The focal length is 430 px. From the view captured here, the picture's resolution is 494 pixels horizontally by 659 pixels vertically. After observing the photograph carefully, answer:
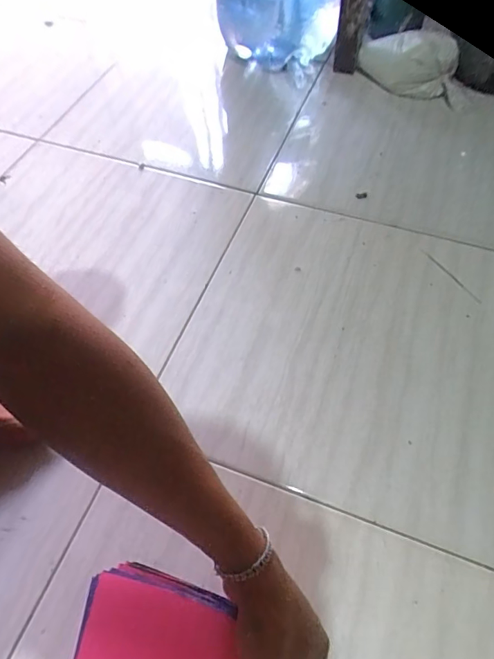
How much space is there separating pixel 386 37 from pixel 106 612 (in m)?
1.017

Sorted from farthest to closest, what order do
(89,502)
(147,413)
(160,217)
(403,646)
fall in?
(160,217), (89,502), (403,646), (147,413)

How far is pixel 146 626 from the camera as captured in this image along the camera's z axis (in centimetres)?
35.9

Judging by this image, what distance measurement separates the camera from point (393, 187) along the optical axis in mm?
678

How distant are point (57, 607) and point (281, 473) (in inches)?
9.28

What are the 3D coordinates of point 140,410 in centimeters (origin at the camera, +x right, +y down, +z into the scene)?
(-6.5, 4.9, 26.4)

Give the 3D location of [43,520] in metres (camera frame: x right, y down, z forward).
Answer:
(-0.200, 0.187, 0.425)

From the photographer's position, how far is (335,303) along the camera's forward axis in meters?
0.545

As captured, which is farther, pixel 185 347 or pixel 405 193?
pixel 405 193

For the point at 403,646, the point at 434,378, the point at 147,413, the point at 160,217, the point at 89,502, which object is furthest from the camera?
the point at 160,217

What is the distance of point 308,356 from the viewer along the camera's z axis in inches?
20.22

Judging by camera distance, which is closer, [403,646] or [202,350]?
[403,646]

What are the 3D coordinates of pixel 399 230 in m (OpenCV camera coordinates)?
(0.221, -0.144, 0.627)

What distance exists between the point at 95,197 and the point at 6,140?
24.1cm

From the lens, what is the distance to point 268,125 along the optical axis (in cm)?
89.6

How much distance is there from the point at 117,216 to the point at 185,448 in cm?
46.1

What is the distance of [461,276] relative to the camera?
1.884 ft

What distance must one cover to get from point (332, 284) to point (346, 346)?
9.1 centimetres

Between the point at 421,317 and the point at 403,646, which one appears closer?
the point at 403,646

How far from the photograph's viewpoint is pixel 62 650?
370 millimetres

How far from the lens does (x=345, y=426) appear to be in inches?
18.45

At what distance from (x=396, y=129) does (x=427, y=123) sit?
5.7 cm

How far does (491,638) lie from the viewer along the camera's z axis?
365mm
